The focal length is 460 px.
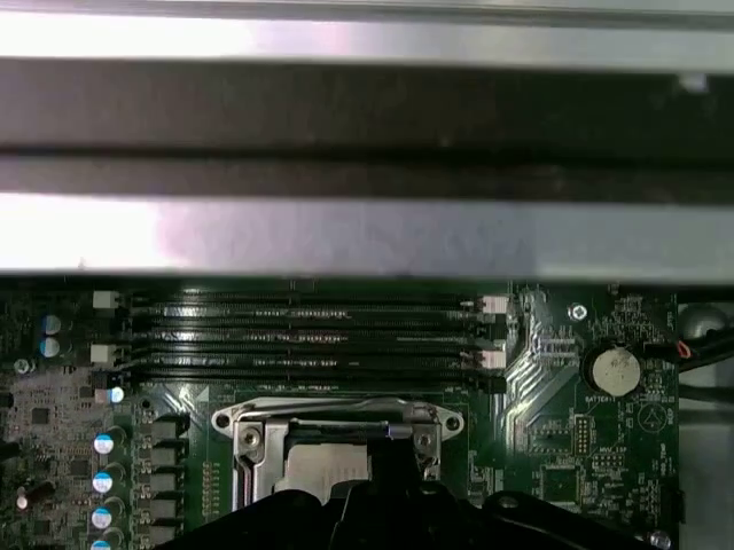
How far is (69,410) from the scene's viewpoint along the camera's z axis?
18.4 centimetres

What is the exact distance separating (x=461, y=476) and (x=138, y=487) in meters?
0.132

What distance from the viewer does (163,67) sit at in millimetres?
38

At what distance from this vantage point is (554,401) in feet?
0.618

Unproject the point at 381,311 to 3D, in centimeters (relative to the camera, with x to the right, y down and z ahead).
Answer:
(0.7, 1.3, 18.6)

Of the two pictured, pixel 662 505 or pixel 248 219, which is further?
pixel 662 505

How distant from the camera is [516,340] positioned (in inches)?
7.43

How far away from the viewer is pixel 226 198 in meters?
0.039

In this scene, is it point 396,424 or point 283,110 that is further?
point 396,424

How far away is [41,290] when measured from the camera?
18.6cm

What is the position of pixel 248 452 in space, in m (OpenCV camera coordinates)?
(-0.047, 0.069, 0.181)

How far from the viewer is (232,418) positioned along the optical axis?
18.4 cm

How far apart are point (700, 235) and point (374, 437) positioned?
0.158m

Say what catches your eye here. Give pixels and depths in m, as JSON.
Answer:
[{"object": "case wall", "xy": [345, 235], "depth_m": 0.039}, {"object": "cpu", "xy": [312, 468], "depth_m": 0.178}]

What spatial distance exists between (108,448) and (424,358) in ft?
0.426

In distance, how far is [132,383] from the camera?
0.599 ft

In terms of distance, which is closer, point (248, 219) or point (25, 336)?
point (248, 219)

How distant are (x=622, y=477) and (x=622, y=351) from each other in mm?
54
